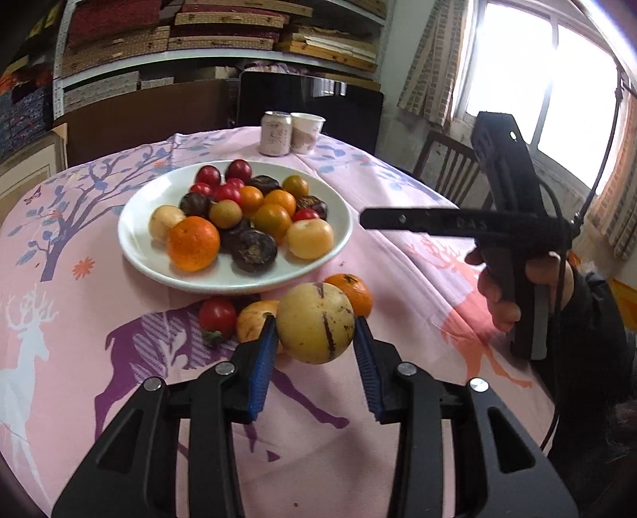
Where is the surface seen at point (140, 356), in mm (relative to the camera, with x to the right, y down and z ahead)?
(-129, 69, 138)

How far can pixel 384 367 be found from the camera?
7.9 centimetres

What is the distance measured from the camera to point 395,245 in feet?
0.940

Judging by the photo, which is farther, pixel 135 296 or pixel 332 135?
pixel 332 135

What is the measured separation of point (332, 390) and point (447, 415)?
10.3 centimetres

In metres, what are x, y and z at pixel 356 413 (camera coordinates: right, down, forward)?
(0.028, 0.101, 0.141)

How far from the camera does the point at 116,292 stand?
0.550 ft

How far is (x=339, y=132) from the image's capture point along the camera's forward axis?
132.5 cm

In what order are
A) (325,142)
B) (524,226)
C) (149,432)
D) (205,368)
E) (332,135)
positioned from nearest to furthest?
(149,432) → (524,226) → (205,368) → (325,142) → (332,135)

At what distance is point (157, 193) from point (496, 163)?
0.356m

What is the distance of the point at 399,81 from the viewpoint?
125.5 centimetres

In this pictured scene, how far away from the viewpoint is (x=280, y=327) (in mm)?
109

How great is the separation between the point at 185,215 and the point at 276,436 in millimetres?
212

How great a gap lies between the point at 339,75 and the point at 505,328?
154.0 centimetres

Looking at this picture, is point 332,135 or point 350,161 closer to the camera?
point 350,161

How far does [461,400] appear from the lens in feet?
0.204

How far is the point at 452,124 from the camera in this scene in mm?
1147

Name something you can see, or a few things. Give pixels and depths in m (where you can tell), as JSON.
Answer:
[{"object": "white plate", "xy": [143, 255]}, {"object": "pale yellow round fruit", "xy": [315, 324], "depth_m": 0.102}, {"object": "red tomato", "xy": [217, 316], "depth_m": 0.155}, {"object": "drink can", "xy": [276, 134], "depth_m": 0.435}, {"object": "orange", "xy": [352, 293]}, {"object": "wooden chair", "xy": [450, 167], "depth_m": 0.807}]
